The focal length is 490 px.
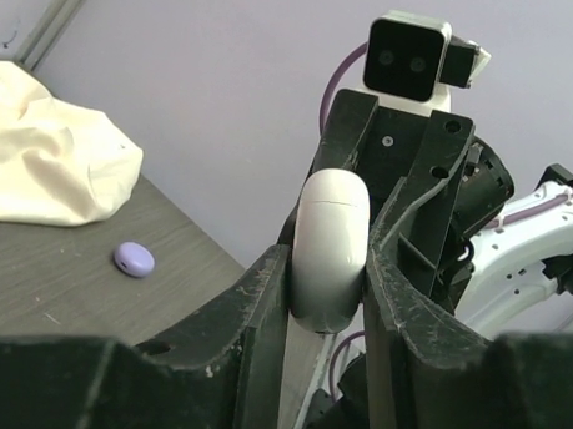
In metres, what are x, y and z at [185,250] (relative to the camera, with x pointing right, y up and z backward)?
(-0.149, -0.053, -0.744)

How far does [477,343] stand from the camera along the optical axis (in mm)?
75

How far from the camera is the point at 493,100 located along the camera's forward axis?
731 mm

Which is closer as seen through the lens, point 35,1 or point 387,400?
point 387,400

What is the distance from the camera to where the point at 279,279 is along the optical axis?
116 mm

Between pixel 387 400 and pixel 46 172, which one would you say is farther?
pixel 46 172

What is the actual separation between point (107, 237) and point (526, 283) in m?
0.498

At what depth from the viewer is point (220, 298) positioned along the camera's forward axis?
102 millimetres

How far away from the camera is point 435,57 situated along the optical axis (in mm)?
256

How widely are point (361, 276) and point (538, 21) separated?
74.5 centimetres

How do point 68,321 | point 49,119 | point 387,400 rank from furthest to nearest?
point 49,119 > point 68,321 > point 387,400

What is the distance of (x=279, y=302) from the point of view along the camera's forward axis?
11.3cm

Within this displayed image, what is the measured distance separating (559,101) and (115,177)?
662mm

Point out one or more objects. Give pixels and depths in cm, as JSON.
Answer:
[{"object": "case", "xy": [330, 251], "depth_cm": 12.4}]

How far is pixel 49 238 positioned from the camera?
0.561 m

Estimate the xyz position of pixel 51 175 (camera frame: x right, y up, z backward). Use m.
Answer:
(-0.264, 0.045, -0.573)

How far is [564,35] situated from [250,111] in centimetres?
51.1

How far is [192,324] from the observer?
3.43 inches
